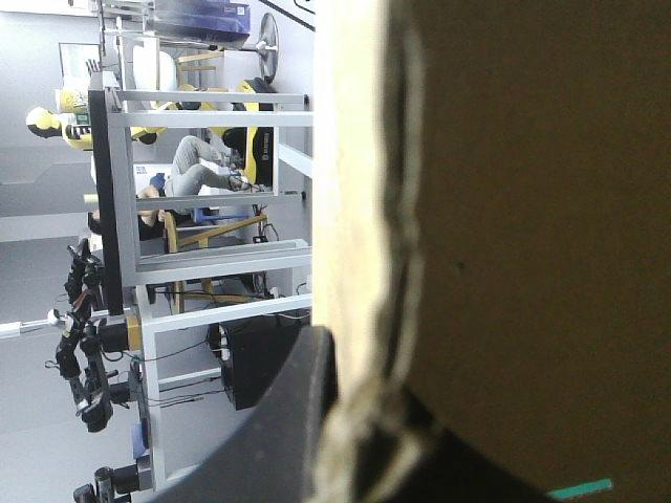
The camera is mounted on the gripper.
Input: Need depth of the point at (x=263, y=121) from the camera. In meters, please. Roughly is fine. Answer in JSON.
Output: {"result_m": 2.45}
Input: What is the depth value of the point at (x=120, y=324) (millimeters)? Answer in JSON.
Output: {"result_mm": 2165}
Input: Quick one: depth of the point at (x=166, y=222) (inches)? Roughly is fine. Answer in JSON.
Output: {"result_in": 182}
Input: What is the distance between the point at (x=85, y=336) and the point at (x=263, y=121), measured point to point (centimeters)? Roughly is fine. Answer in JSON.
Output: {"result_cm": 121}
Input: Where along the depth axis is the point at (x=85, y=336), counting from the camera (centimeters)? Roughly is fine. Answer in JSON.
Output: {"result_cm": 211}
